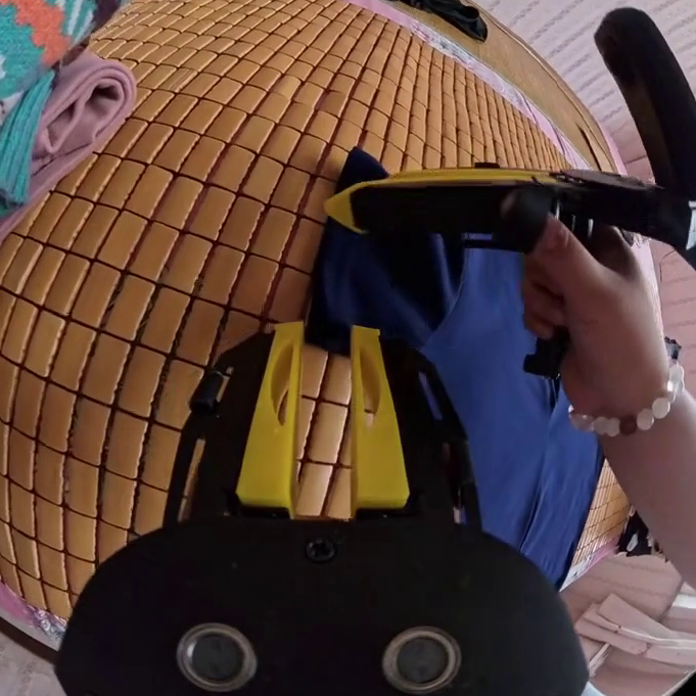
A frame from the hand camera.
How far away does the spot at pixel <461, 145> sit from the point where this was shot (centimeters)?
33.5
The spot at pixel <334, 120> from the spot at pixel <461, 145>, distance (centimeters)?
20.9
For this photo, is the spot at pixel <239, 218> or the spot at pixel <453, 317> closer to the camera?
spot at pixel <239, 218>
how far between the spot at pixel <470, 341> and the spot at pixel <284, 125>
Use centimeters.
28.6
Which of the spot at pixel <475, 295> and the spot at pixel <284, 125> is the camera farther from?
spot at pixel <475, 295>
